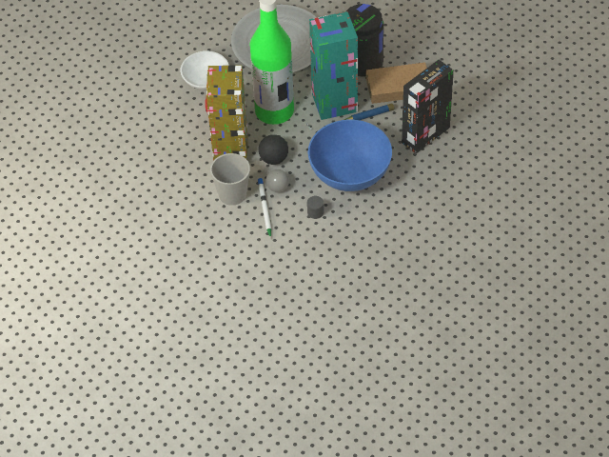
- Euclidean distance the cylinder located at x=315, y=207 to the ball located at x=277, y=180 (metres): 0.09
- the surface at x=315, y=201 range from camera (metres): 3.06
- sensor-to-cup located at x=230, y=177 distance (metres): 3.11
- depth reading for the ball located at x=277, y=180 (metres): 3.08
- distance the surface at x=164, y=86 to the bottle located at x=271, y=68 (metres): 0.29
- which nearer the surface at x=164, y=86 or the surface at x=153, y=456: surface at x=153, y=456
